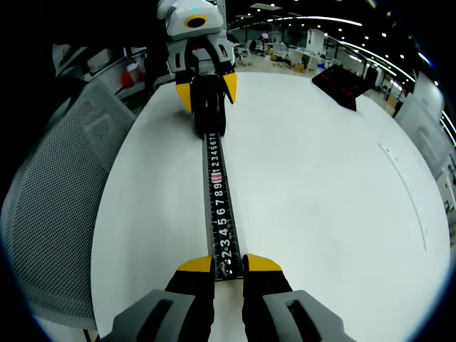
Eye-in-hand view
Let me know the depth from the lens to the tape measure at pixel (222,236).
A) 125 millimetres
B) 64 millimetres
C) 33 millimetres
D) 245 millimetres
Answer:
A) 125 millimetres
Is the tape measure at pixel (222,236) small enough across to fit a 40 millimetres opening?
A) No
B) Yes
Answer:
B) Yes
